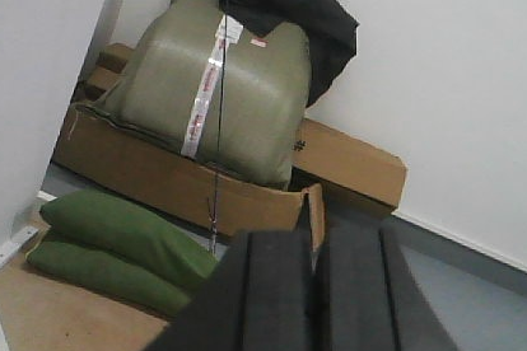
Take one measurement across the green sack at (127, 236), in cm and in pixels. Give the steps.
Real span ~ 12.8 cm
Endpoints: (119, 255), (141, 207)
Span in the image = sqrt((141 - 119)**2 + (255 - 207)**2) = 53 px
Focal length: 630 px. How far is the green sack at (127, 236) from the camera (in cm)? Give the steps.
Depth = focal length * real span / span in the image = 630 * 12.8 / 53 = 152.2 cm
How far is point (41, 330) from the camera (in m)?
1.35
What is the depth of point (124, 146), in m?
1.94
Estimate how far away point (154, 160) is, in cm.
194.3
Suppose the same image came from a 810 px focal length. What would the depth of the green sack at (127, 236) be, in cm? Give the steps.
Depth = focal length * real span / span in the image = 810 * 12.8 / 53 = 195.6 cm
